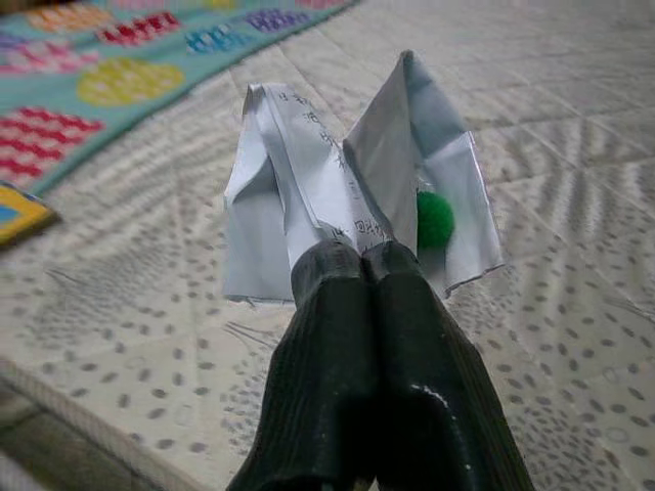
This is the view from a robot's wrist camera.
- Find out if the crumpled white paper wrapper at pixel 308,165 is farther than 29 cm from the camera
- no
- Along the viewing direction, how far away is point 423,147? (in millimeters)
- about 155 mm
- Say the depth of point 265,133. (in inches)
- about 5.0 in
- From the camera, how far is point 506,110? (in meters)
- about 0.512 m
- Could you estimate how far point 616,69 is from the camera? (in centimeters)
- about 62.3 cm
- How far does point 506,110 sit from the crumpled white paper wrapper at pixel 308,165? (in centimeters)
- about 46.8 cm
